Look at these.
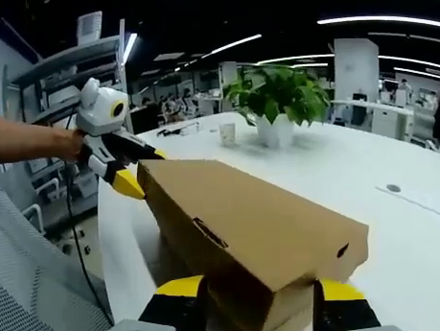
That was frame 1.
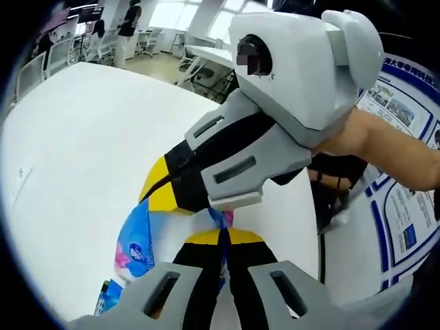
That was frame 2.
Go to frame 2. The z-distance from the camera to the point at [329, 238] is 105 cm.
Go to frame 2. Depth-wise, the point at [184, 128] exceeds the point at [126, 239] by 20 cm.
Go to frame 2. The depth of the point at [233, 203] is 8 cm.
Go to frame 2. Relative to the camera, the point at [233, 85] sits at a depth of 63 cm.
